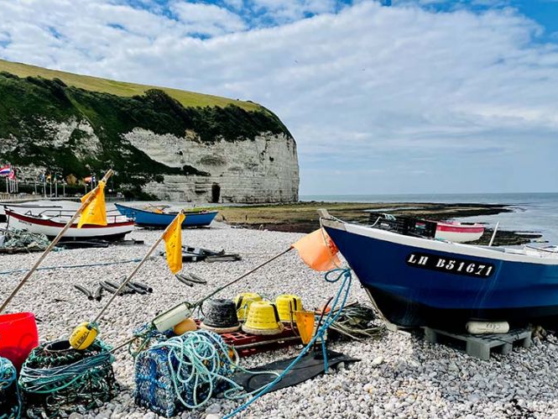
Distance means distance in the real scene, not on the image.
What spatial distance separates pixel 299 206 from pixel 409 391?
65.1 m

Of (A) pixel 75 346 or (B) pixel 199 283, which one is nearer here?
(A) pixel 75 346

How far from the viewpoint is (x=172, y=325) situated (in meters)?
5.83

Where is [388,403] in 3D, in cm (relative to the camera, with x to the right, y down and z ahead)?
(124, 219, 495)

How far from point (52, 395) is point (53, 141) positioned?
202ft

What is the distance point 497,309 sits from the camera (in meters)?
6.60

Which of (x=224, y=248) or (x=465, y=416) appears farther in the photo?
(x=224, y=248)

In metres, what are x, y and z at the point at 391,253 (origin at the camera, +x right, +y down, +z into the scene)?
(1.55, 0.60, 6.05)

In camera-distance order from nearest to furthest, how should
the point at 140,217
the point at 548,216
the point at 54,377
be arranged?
the point at 54,377
the point at 140,217
the point at 548,216

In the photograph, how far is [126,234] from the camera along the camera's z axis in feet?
75.7

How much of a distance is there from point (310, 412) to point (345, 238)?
7.86 ft

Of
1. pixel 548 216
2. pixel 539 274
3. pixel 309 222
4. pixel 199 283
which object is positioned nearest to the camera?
pixel 539 274

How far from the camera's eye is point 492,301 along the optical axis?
645 centimetres

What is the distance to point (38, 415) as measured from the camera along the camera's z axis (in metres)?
4.53

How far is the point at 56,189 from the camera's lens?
53.6 meters

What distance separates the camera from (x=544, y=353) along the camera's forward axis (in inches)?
261

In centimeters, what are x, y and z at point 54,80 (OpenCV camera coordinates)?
(-3397, -1960, 6699)

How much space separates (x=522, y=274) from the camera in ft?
21.1

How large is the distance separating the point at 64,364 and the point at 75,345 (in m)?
0.21

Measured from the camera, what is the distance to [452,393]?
524 centimetres

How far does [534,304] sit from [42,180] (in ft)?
180

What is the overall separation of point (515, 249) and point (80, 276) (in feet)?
35.8
